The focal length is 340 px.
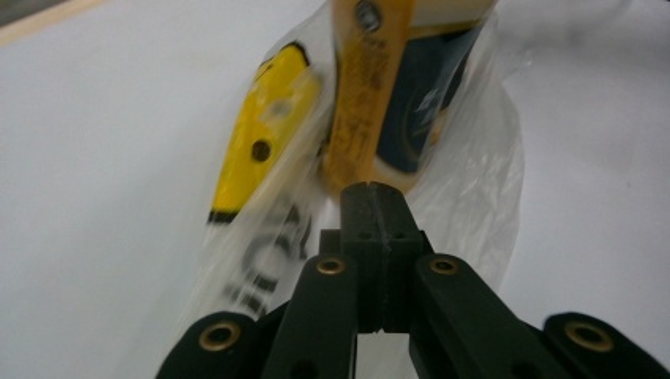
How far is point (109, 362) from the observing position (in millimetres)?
150

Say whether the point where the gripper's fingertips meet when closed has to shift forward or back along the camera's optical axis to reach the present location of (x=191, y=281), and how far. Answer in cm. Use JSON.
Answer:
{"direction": "forward", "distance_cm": 6.1}

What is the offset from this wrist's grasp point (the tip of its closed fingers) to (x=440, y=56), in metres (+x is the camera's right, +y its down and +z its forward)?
(0.027, -0.054, 0.006)

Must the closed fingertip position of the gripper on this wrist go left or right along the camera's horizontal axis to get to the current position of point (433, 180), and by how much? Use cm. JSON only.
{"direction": "right", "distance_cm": 5.3}

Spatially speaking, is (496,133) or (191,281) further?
(496,133)

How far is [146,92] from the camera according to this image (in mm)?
256

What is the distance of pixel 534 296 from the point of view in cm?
18.0

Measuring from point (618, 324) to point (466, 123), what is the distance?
0.148 meters

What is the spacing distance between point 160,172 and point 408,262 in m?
0.186

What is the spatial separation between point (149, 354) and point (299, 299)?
0.429 feet

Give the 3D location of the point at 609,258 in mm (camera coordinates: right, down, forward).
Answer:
(159, 40, 197)

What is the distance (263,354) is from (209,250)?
13.0cm

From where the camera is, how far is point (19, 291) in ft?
0.540

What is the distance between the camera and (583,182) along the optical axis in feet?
0.760

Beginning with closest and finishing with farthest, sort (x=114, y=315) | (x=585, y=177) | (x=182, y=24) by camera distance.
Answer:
1. (x=114, y=315)
2. (x=585, y=177)
3. (x=182, y=24)

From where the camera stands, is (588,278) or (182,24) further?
(182,24)

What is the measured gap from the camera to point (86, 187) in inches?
7.98

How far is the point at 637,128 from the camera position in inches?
10.62

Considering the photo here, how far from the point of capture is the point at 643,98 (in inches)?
11.61

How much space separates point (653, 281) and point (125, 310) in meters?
0.279

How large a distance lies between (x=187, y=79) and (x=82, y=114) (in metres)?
0.076

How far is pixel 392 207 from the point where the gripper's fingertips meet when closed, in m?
0.021

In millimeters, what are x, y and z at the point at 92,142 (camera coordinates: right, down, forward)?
(-159, -31, 223)

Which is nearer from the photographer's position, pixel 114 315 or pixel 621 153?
pixel 114 315

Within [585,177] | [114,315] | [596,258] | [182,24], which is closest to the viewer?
[114,315]

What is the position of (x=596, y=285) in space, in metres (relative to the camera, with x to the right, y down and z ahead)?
(0.143, 0.052, 0.187)

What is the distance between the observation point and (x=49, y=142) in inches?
8.68
